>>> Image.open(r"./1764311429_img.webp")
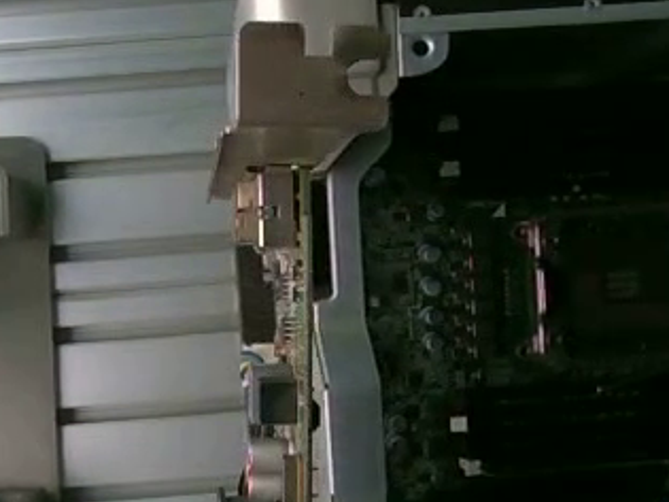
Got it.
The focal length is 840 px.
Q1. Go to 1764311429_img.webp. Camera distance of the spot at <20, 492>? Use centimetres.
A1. 37.4 cm

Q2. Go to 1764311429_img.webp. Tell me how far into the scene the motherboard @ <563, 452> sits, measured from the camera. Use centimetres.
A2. 40.6 cm

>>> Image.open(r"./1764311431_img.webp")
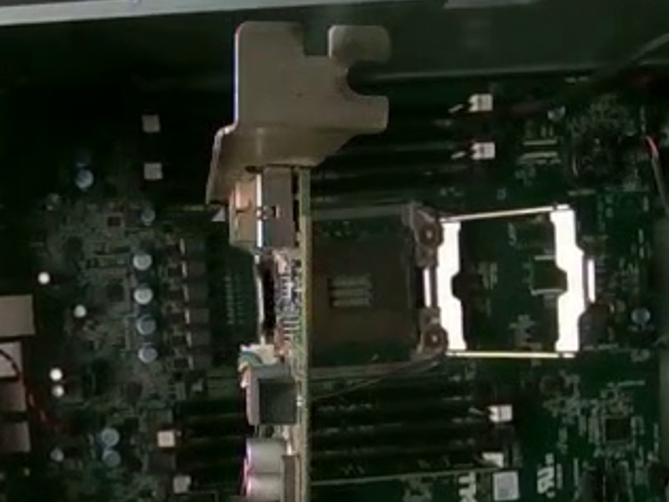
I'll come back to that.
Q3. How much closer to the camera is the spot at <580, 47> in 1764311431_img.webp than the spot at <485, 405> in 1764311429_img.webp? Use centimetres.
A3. 5.4 cm

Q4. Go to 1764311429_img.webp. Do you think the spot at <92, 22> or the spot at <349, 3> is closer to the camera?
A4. The spot at <349, 3>

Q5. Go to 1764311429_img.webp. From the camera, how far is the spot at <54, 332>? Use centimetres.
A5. 39.2 cm

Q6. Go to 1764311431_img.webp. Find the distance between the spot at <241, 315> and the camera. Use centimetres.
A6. 37.4 cm

